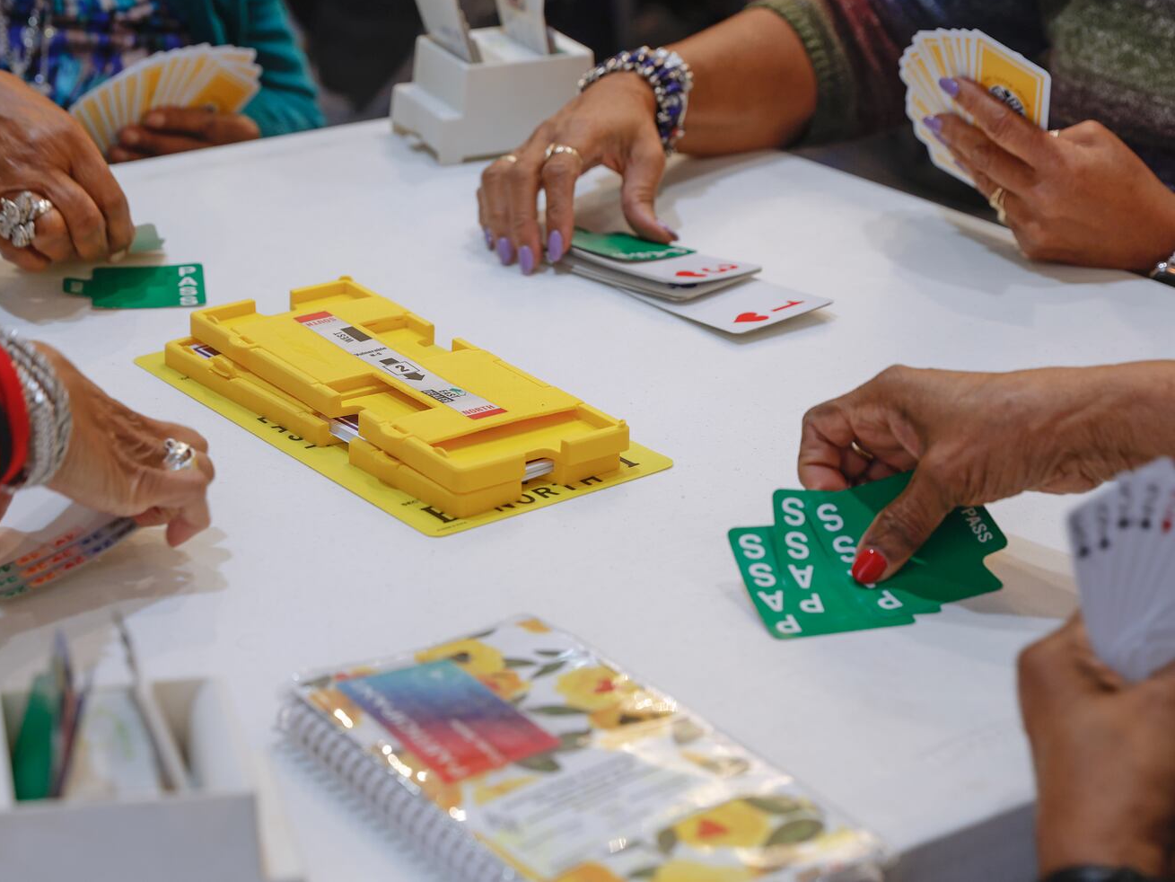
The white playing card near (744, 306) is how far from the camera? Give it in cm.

105.7 cm.

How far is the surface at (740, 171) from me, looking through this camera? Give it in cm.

126.5 cm.

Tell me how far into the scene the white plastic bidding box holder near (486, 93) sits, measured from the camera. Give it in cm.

125.4 cm.

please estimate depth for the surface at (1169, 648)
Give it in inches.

28.1 in.

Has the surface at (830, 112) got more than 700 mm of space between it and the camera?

Yes.

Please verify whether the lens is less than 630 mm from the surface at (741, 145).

No.

